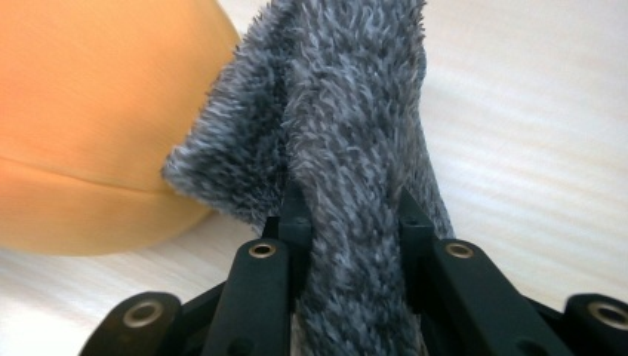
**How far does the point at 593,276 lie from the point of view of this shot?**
Around 151 mm.

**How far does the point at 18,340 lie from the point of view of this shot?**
Around 140 mm.

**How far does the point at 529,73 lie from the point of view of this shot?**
Around 193 mm.

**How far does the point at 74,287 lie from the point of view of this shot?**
Around 148 mm.

